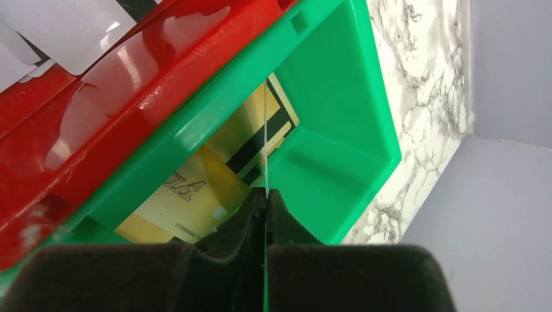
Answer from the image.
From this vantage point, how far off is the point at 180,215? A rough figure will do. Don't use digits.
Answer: seven inches
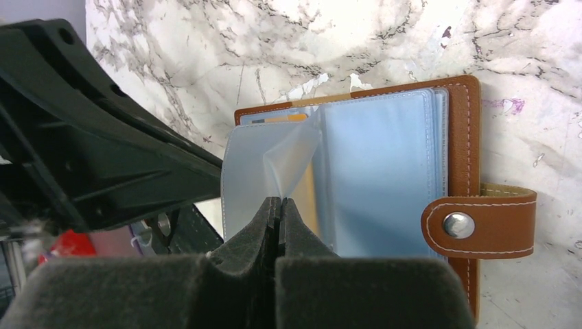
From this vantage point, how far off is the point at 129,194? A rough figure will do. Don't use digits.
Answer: six inches
